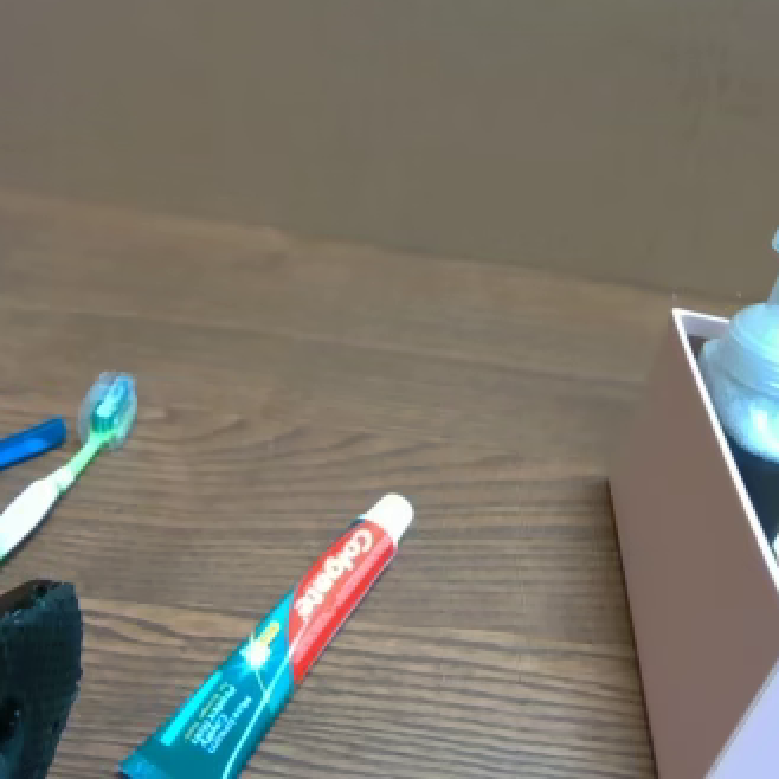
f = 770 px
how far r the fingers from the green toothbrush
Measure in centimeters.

Estimated at 29.5 centimeters.

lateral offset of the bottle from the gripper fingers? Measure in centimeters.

11.8 centimeters right to line up with the bottle.

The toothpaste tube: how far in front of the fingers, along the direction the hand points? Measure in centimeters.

Close to 8.9 centimeters.

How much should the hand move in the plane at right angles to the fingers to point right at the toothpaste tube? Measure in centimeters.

Correction is 7.3 centimeters left and 14.0 centimeters down.

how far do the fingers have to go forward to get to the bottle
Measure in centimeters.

About 17.8 centimeters along the axis.

